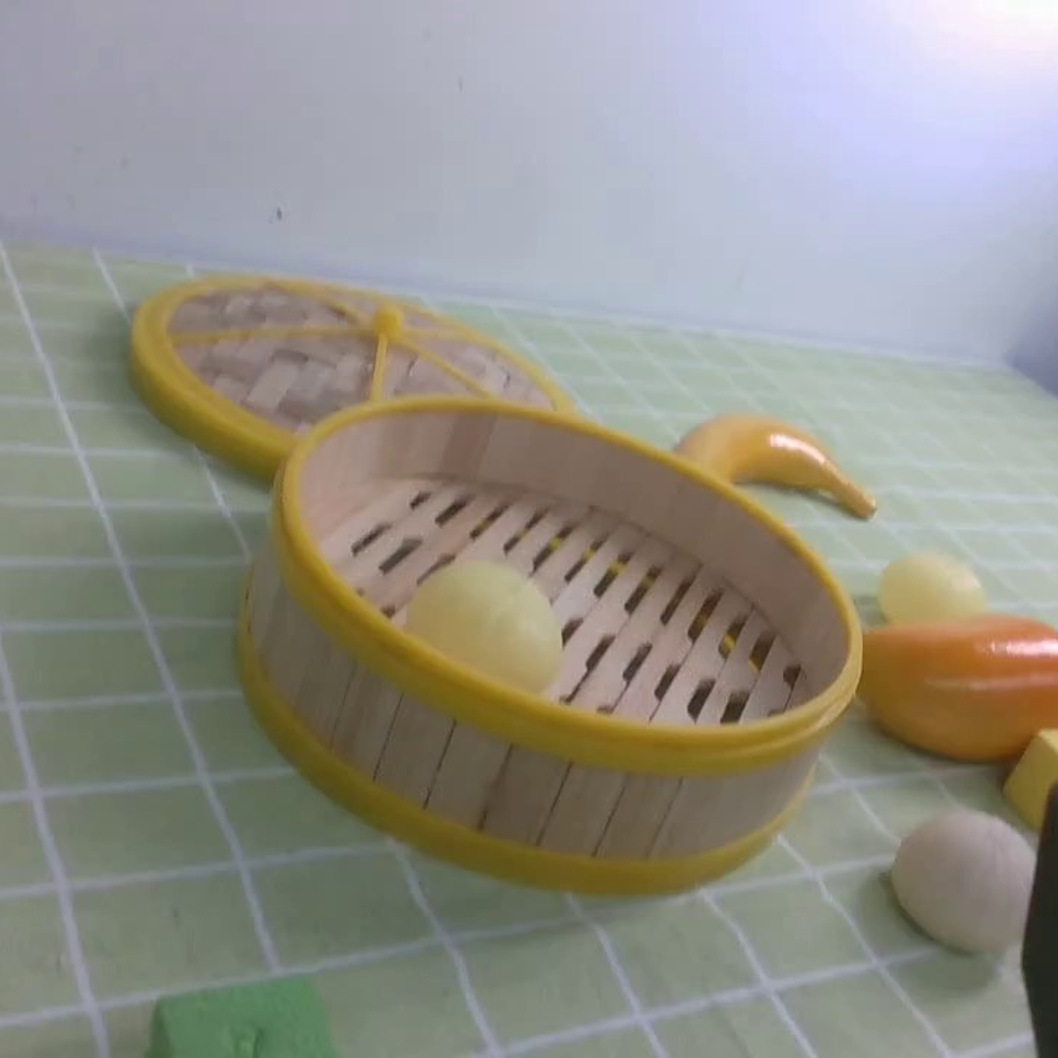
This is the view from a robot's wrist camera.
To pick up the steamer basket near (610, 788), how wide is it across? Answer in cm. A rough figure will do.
19cm.
